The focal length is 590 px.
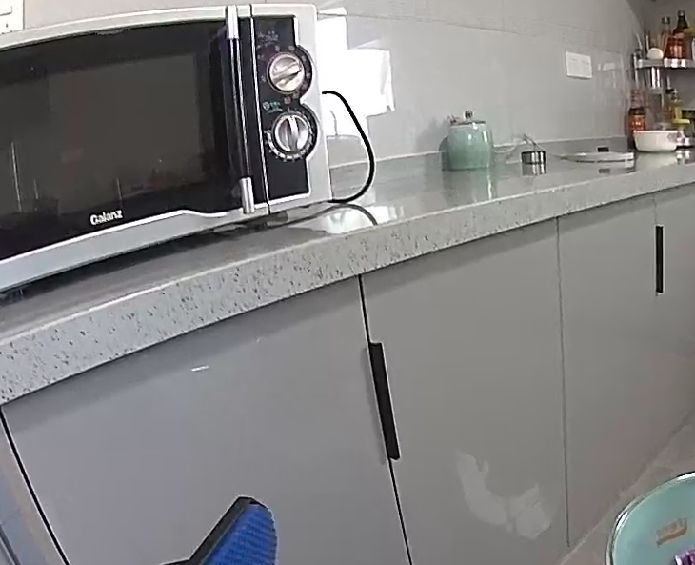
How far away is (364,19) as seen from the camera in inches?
50.07

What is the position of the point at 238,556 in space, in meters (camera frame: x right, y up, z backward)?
(-0.022, -0.048, -0.099)

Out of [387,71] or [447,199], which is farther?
[387,71]

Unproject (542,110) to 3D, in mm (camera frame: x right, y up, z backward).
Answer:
(584, 553, -1723)

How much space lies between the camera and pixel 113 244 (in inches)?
22.97

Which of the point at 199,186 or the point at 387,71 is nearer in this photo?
the point at 199,186

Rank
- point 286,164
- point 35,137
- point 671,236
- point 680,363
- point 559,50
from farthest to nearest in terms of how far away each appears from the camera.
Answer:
point 559,50, point 680,363, point 671,236, point 286,164, point 35,137

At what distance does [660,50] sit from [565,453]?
1.793 m

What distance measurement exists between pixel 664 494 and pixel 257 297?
0.387 meters

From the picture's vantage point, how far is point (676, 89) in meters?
2.143

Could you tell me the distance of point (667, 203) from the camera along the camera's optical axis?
1120mm

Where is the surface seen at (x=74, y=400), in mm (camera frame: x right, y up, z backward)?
(-230, -87, -442)

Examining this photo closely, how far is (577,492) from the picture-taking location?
39.94 inches

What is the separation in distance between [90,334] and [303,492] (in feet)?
0.965

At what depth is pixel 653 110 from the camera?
2068mm

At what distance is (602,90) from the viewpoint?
193.3cm

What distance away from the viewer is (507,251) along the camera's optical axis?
77.8 cm

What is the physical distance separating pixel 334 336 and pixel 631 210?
2.283 ft

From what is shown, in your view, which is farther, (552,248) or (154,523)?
(552,248)

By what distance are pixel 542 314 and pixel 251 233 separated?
45.7cm

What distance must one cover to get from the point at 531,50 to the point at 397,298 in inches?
52.19

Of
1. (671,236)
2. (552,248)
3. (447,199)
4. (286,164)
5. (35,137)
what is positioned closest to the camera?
(35,137)

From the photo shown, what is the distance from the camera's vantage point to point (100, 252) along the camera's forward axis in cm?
57.5
